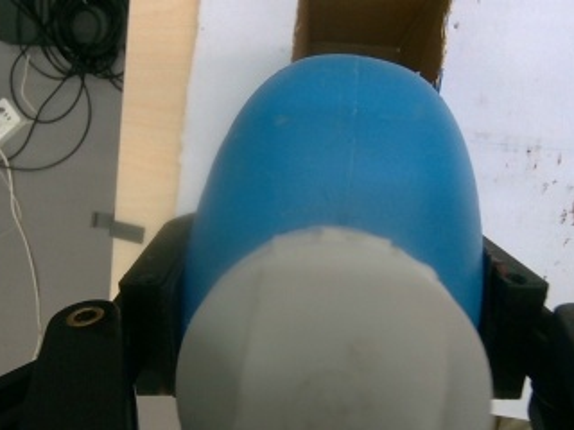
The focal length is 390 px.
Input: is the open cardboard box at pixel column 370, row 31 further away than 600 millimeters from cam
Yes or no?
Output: no
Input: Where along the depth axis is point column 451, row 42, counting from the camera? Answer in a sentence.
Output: Point column 451, row 42 appears at a camera distance of 412 millimeters.
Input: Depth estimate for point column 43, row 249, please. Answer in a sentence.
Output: The distance between the camera and point column 43, row 249 comes out to 1245 millimeters.
